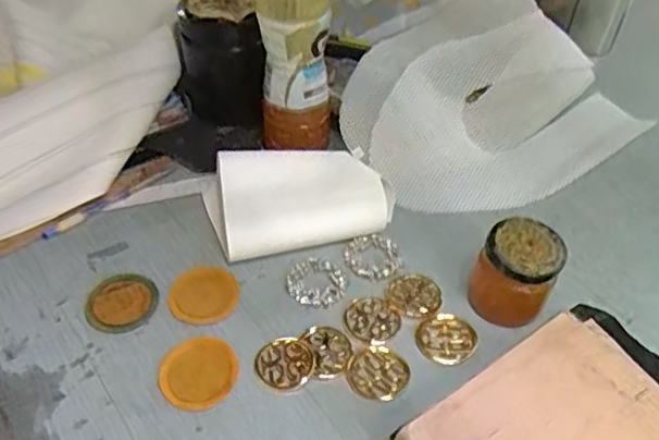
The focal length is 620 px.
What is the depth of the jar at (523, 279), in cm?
48.3
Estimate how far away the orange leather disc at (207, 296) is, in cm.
52.0
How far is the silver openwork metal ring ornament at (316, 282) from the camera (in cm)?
52.4
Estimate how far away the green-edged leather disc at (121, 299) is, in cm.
51.8
